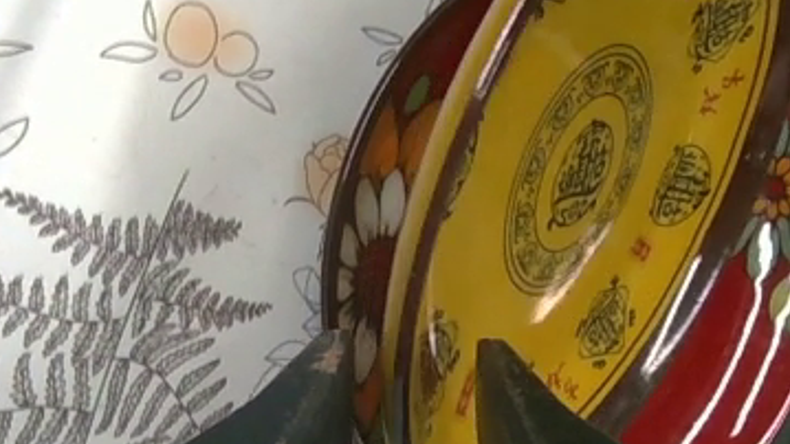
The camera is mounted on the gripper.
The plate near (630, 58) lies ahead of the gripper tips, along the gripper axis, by 60 mm.
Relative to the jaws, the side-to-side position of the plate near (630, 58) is 43 mm right.
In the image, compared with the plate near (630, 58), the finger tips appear lower.
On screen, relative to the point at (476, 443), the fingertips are higher.
